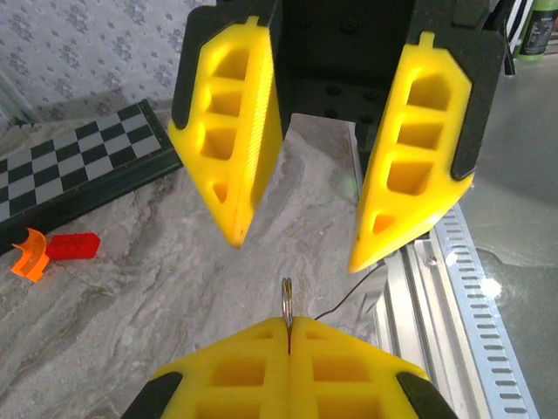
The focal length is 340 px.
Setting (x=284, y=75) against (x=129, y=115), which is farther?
(x=129, y=115)

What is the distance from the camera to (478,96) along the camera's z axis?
89 millimetres

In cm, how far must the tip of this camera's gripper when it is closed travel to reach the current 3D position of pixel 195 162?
5.6

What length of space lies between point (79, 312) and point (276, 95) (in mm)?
434

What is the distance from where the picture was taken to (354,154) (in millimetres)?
537

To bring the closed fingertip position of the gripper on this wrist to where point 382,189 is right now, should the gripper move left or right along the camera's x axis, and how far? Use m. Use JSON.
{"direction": "right", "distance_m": 0.025}

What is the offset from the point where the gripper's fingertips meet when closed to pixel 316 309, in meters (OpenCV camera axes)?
(0.036, 0.078, 0.298)

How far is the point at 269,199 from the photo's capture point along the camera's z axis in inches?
19.82

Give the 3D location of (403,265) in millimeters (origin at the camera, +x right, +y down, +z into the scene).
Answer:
(144, 67, 410)

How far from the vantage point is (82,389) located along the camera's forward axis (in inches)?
14.51

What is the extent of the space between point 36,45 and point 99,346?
2.046 ft

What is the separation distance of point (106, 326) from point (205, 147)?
396 millimetres

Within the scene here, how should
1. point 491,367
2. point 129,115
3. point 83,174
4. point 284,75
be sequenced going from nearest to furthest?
point 284,75 < point 491,367 < point 83,174 < point 129,115

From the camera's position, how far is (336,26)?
0.117m

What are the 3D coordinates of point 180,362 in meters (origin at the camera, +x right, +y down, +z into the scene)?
(-0.021, 0.031, 0.068)

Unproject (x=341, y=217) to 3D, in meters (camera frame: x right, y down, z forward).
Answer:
(0.079, 0.010, 0.466)

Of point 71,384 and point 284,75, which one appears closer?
point 284,75

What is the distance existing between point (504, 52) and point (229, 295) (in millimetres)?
378

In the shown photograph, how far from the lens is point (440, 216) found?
0.092m

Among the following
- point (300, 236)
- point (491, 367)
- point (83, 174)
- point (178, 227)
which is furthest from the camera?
point (83, 174)

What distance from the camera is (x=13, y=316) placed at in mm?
437

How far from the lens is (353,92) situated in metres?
0.141

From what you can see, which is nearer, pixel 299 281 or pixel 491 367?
pixel 491 367

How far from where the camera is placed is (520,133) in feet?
1.700

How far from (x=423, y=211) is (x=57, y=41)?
32.32 inches

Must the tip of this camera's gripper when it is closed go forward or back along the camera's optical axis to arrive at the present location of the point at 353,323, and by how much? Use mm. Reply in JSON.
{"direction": "forward", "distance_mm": 283}

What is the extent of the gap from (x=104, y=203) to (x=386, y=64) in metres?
0.526
